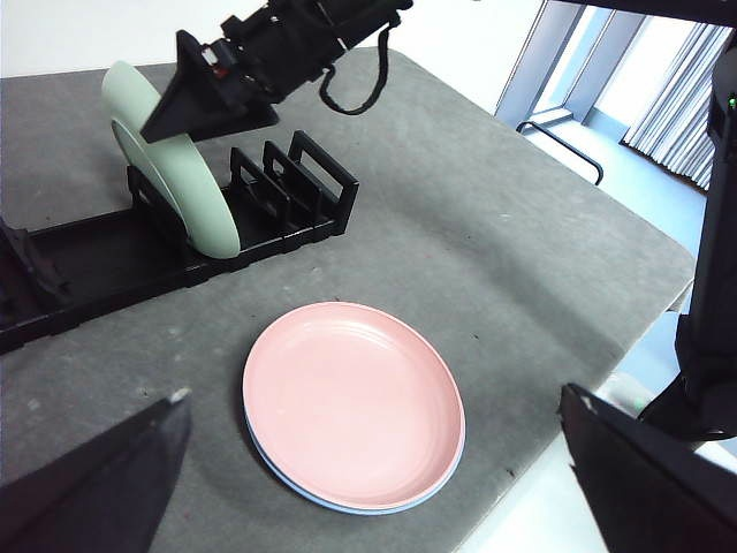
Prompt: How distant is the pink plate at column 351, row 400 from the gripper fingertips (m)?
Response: 0.374 m away.

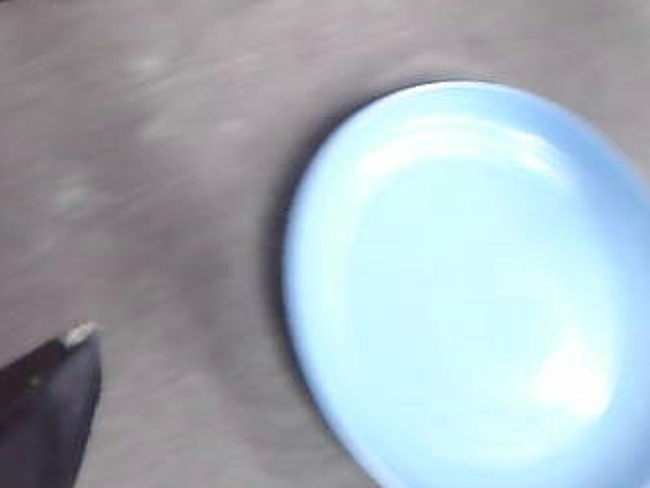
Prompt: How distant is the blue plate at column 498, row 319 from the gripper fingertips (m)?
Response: 0.282 m away.

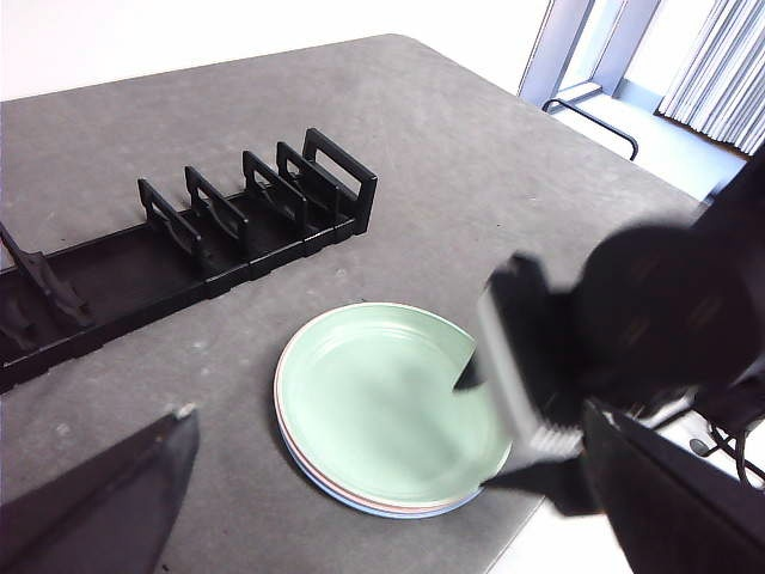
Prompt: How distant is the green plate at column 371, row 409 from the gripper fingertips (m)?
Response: 0.369 m away.

